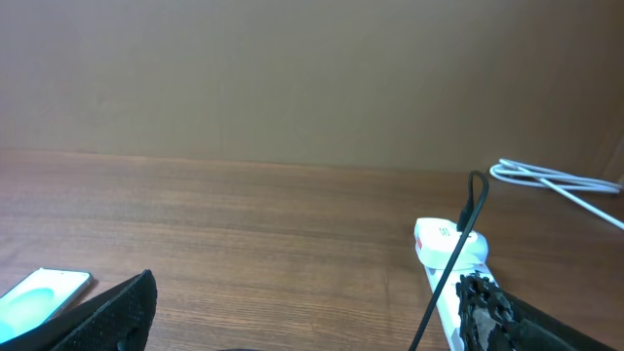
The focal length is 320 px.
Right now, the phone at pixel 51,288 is 36.0 centimeters from the gripper tips.
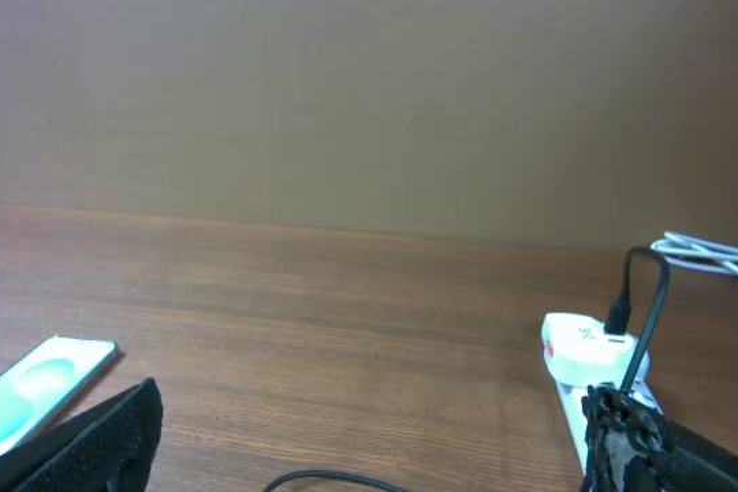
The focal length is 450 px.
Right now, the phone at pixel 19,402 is 35.7 centimeters from the gripper tips.
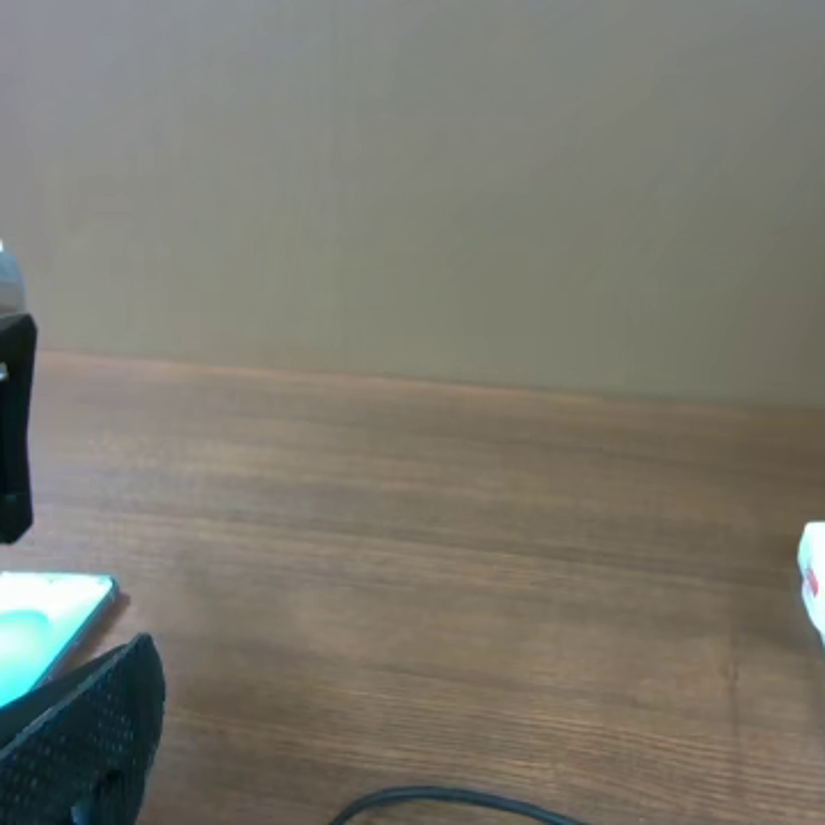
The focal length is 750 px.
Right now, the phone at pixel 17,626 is 35.7 centimeters from the gripper tips.
